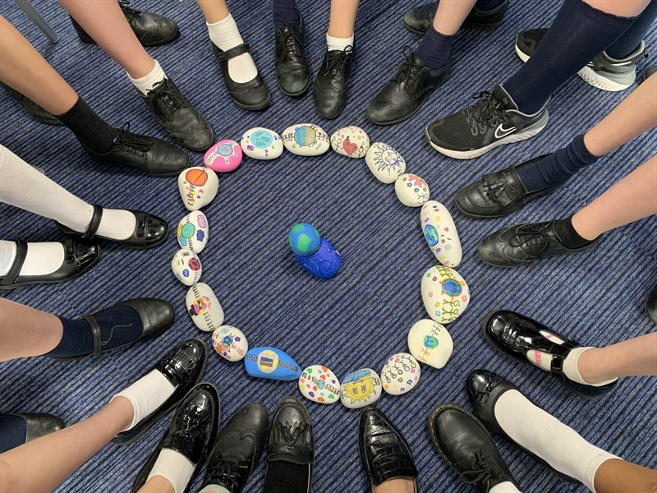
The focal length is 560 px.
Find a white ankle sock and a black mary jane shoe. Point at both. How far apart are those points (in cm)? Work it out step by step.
White ankle sock: pixel (229, 41), depth ≈ 117.5 cm
Black mary jane shoe: pixel (532, 339), depth ≈ 103.0 cm
Offset across the image ≈ 83.2 cm
Depth offset = 117.5 − 103.0 = 14.5 cm
Total distance = √(offset across the image² + depth offset²) = √(83.2² + 14.5²) = 84.5 cm
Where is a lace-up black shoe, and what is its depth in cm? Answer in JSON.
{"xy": [525, 245], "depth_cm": 107.2}
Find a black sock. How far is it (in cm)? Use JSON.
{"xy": [110, 332], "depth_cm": 100.9}
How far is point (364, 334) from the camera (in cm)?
108.3
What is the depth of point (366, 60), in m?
1.26
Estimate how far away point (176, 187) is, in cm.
116.7
